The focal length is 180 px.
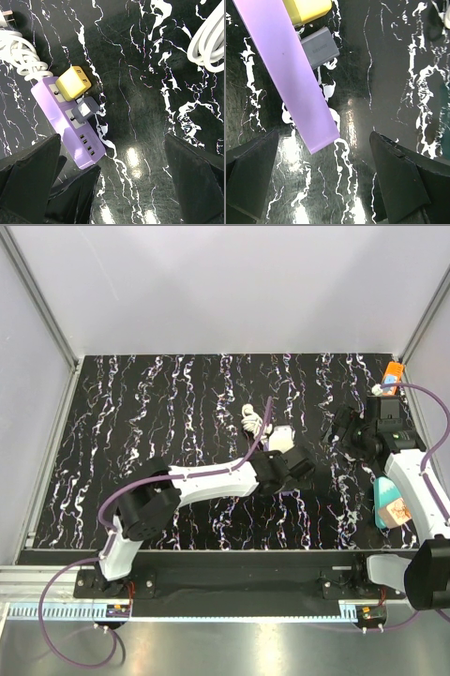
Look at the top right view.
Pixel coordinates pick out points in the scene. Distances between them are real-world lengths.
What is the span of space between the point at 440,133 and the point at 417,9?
0.175 m

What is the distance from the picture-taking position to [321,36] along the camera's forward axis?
0.534 feet

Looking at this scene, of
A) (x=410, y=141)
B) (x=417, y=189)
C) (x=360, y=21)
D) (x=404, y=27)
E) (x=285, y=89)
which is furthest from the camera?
(x=410, y=141)

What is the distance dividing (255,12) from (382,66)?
14.9 cm

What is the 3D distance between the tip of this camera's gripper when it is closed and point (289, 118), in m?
0.061

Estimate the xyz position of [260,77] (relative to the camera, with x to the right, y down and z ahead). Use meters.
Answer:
(-0.076, -0.034, 0.174)

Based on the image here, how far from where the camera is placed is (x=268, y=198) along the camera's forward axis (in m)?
0.199

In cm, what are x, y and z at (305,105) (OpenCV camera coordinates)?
(-2.6, -0.5, 14.4)

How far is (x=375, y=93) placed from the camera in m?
0.224

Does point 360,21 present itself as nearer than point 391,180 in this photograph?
No

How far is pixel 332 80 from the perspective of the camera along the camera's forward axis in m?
0.202

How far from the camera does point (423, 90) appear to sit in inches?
9.85

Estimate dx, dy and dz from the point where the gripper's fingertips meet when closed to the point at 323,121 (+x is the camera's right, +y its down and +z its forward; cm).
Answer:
(-0.1, -1.3, 0.4)

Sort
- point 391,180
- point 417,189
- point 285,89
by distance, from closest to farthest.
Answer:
point 417,189
point 391,180
point 285,89

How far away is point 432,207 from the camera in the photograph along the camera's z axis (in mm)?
68

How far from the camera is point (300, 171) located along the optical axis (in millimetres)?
207

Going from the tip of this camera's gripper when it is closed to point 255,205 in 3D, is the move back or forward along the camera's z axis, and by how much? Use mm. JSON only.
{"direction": "back", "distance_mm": 48}

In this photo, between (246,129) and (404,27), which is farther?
(404,27)

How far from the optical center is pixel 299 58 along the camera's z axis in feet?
0.448

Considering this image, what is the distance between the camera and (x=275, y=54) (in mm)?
130

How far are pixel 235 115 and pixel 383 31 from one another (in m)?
0.185

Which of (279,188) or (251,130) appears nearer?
(251,130)

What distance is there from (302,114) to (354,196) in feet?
0.512

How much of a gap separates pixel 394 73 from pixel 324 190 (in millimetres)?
169

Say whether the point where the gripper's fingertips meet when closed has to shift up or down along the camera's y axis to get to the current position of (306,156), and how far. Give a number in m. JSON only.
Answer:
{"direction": "down", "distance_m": 0.030}

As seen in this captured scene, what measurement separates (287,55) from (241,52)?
0.206 feet

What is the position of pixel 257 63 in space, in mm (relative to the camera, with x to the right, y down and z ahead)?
(-77, -47, 171)
